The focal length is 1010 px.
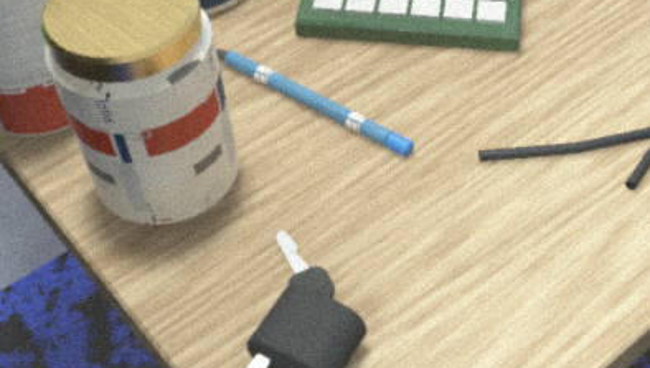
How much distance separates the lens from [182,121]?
1.512 ft

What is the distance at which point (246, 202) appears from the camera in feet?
1.71

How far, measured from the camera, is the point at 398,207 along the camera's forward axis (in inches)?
20.11

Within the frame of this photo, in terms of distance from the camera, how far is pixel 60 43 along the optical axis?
434 mm

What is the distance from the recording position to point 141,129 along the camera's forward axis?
1.493ft

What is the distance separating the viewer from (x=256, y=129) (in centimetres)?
55.1

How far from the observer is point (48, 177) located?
0.54 meters

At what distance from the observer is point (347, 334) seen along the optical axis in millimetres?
442
